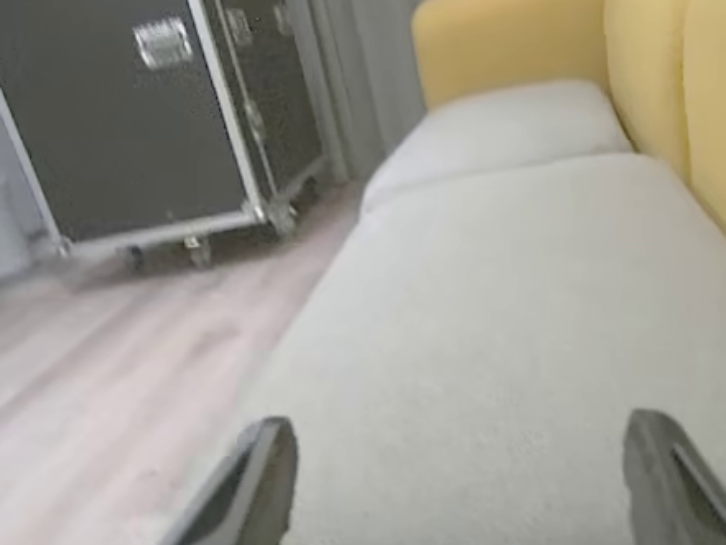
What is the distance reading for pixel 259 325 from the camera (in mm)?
2078

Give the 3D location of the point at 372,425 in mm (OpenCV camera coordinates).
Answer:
(8, 121, 635)

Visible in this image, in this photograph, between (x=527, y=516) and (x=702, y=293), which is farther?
(x=702, y=293)

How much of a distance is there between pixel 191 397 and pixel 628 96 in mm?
1223

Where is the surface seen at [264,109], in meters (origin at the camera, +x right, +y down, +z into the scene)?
(-0.317, -0.529, 2.819)

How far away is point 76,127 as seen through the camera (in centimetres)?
264.0

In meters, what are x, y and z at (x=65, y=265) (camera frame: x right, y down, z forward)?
(-1.149, -0.014, 3.316)

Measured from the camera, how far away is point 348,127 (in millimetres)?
3609

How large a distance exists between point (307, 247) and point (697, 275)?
6.523 ft

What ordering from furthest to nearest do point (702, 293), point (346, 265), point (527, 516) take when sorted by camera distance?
point (346, 265) → point (702, 293) → point (527, 516)

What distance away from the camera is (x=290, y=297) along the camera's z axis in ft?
7.426

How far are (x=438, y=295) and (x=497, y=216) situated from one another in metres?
0.302

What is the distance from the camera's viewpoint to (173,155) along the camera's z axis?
2615mm

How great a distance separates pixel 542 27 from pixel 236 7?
961mm

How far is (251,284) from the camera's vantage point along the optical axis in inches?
96.20

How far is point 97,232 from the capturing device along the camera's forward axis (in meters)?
2.746

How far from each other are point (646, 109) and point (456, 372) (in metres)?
1.145

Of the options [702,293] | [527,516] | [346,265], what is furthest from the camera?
[346,265]

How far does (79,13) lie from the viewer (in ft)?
8.280

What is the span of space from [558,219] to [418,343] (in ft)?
1.287

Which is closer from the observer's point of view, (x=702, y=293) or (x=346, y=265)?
(x=702, y=293)

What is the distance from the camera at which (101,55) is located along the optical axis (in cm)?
255.5
